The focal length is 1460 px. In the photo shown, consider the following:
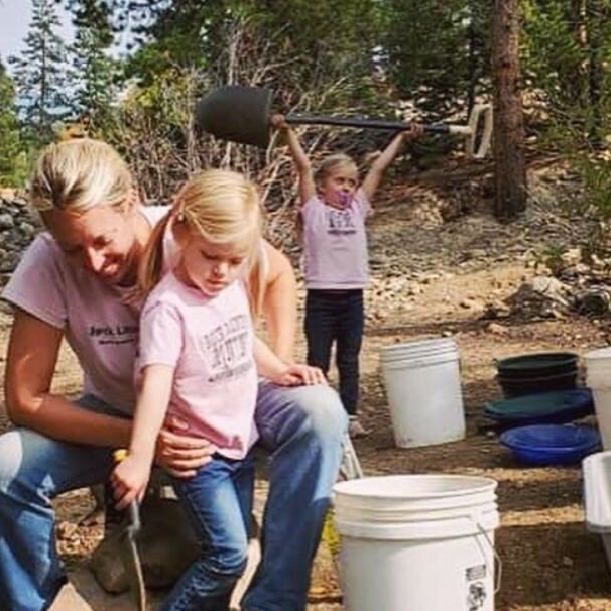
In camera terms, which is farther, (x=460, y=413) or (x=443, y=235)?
(x=443, y=235)

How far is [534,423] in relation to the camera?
6170 millimetres

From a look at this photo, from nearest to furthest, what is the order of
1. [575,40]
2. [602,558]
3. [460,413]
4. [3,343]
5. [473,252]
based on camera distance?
[602,558]
[460,413]
[3,343]
[473,252]
[575,40]

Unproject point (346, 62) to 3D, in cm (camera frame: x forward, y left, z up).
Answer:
(2067, -57, 340)

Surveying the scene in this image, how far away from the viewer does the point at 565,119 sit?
369 inches

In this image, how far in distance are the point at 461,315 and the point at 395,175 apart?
8.66 metres

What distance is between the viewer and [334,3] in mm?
21221

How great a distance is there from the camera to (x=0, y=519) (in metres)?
3.16

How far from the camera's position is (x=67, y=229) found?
3113 millimetres

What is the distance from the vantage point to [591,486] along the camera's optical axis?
3.77 metres

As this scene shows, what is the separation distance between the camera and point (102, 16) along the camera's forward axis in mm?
22040

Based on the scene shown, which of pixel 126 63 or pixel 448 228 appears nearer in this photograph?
pixel 448 228

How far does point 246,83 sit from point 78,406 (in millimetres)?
14615

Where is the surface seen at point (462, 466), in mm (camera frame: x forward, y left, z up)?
(5644, -609, -624)

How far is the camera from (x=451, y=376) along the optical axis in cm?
633

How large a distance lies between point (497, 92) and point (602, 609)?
43.8 ft

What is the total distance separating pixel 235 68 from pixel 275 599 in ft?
47.9

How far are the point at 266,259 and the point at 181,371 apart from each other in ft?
1.60

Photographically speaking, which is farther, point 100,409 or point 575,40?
point 575,40

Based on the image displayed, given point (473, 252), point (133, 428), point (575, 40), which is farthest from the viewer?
point (575, 40)

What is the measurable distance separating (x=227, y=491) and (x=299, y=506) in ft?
0.55

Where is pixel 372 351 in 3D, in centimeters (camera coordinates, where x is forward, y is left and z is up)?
(1028, -47, -32)

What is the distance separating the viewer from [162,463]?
3.20 metres
